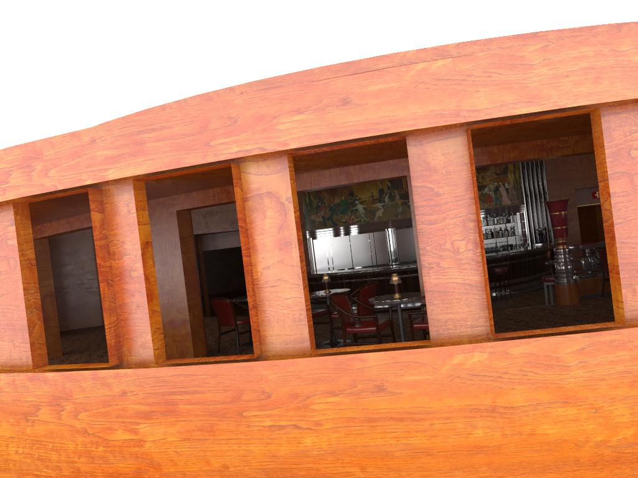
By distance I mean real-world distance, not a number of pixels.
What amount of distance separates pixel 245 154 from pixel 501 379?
233 cm

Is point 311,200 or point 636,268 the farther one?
point 311,200

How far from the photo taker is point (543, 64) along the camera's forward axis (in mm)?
3581

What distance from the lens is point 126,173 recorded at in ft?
13.8

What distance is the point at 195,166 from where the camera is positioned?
4266 millimetres

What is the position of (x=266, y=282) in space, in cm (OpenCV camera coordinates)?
(-40, 27, 415)

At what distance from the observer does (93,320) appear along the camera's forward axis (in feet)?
46.2

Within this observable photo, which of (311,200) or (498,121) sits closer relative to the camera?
(498,121)

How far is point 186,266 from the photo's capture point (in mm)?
7323

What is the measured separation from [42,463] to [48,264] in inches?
223

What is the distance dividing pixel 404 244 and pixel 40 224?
994 centimetres

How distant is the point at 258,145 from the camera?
153 inches

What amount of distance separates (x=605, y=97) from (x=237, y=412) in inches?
130

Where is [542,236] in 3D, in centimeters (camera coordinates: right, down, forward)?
(624, -27, 1539)

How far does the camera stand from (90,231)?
1411 cm

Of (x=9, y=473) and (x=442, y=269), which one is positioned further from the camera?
(x=9, y=473)

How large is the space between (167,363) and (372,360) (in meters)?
1.60

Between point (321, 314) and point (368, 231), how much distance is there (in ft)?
28.0

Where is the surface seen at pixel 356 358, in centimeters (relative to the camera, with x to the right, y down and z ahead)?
(26, 77, 380)

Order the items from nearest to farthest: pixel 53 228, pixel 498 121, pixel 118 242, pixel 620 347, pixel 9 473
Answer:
pixel 620 347
pixel 498 121
pixel 118 242
pixel 9 473
pixel 53 228

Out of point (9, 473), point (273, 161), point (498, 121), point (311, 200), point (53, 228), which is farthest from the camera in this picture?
point (311, 200)

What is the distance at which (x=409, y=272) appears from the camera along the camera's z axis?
1293 centimetres

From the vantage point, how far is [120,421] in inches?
170
